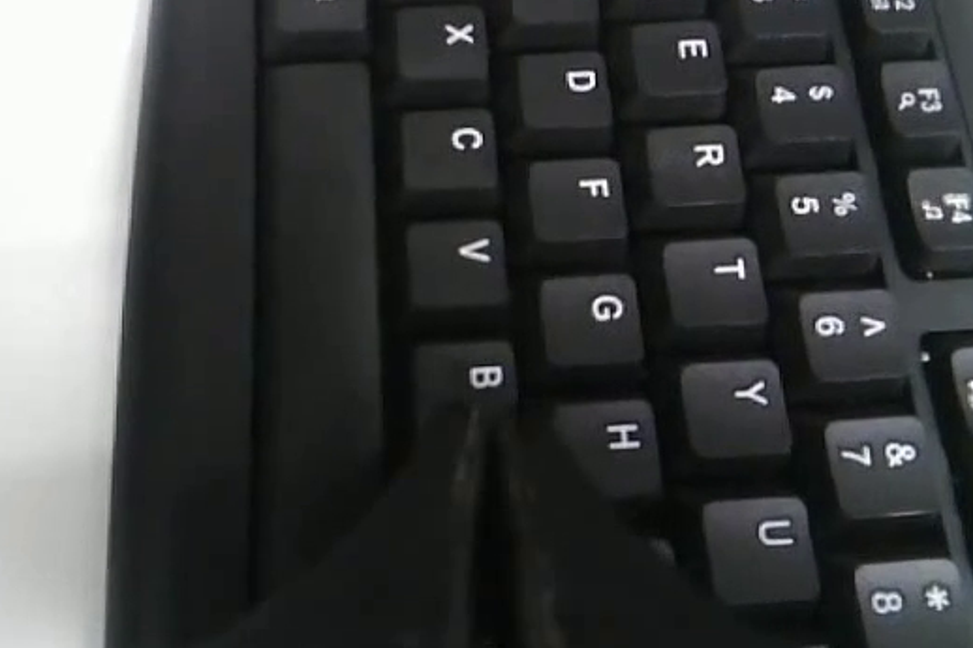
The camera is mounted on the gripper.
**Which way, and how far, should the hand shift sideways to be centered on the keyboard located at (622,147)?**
Close to 0.022 m to the right.

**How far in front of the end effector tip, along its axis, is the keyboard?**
Something like 0.043 m.

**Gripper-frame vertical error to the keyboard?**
Moving 0.039 m up aligns it.

